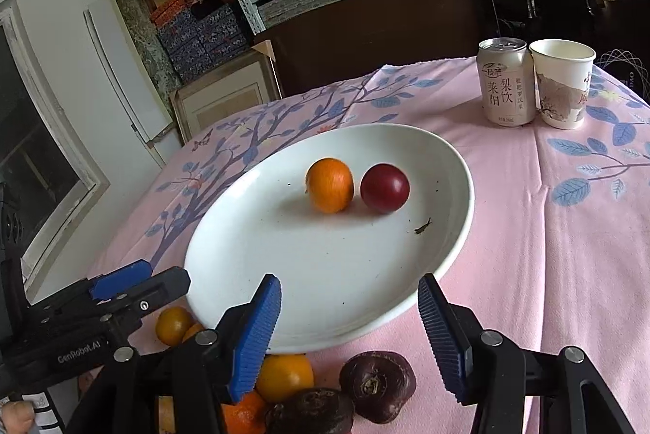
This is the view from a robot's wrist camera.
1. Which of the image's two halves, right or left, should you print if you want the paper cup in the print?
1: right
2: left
1
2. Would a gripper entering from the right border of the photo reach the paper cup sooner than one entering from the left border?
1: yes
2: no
1
